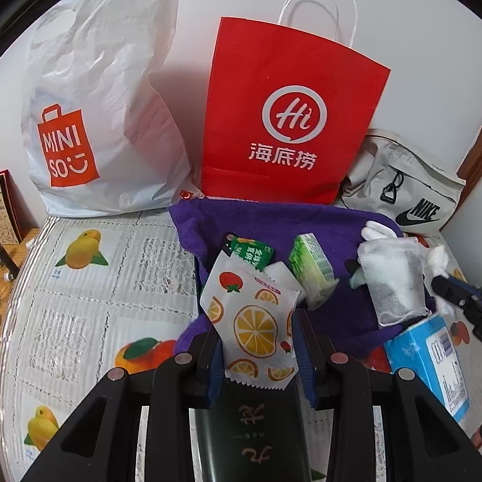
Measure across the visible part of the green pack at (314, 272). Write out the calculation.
Real size ≈ 7.9 cm
Edge pixels: (298, 235), (326, 300)
Size in the image = √((326 − 298)² + (300 − 235)²) = 71 px
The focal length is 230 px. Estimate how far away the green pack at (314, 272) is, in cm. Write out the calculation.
Depth = focal length × real size ÷ size in the image = 230 × 7.9 ÷ 71 = 25.6 cm
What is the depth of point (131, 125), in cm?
17.2
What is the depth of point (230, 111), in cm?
24.3
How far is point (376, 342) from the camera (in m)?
0.218
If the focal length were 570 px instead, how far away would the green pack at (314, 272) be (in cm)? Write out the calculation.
Depth = focal length × real size ÷ size in the image = 570 × 7.9 ÷ 71 = 63.4 cm
